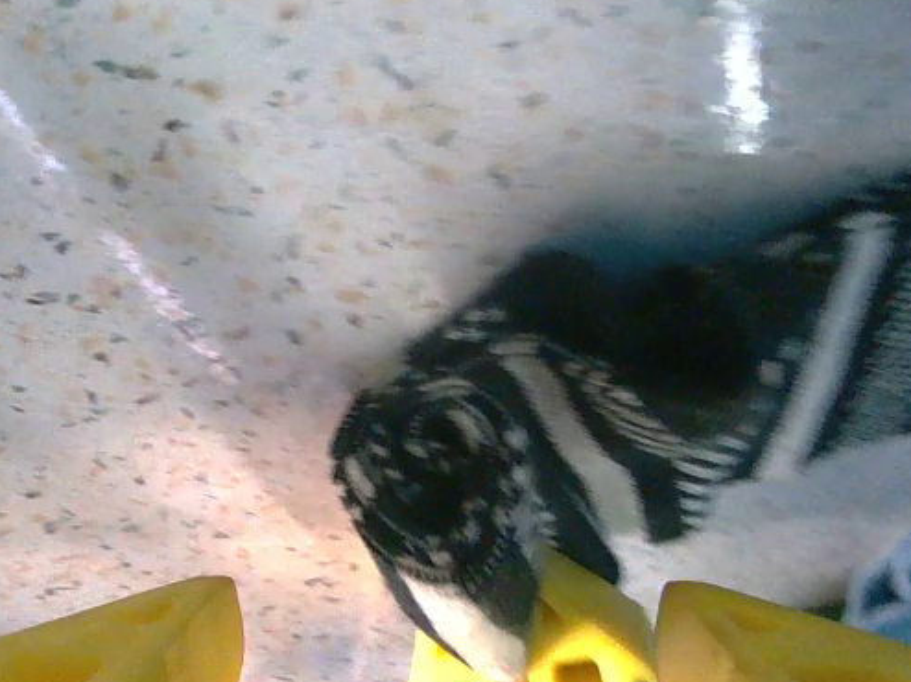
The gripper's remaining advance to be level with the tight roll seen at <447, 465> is 0.03 meters.
